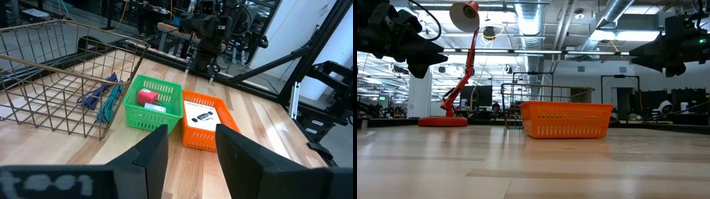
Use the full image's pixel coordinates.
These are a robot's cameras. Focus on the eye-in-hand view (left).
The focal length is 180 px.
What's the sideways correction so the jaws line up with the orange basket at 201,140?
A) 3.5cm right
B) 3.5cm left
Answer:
A) 3.5cm right
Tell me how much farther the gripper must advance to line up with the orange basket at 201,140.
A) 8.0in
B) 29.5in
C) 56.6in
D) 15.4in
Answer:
A) 8.0in
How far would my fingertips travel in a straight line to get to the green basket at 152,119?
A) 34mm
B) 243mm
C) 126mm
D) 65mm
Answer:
B) 243mm
